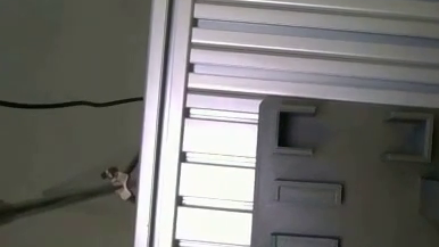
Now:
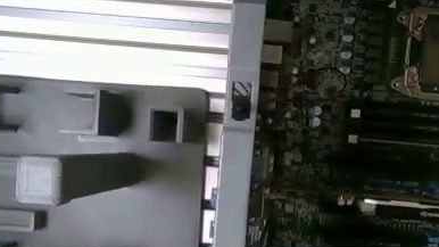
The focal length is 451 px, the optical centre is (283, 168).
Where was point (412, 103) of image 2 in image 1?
out of view
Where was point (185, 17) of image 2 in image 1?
out of view
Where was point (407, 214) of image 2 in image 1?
out of view
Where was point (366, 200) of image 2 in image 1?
out of view
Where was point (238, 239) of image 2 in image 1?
out of view
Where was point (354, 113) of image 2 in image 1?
out of view
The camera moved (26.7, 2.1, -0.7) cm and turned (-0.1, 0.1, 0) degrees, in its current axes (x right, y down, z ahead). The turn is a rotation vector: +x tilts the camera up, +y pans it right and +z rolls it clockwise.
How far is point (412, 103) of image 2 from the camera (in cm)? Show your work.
Match in image 1: out of view, so can't triangulate
Depth by eye ≈ 37.7 cm
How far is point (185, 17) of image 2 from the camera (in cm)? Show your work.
Match in image 1: out of view, so can't triangulate
Depth by eye ≈ 39.9 cm
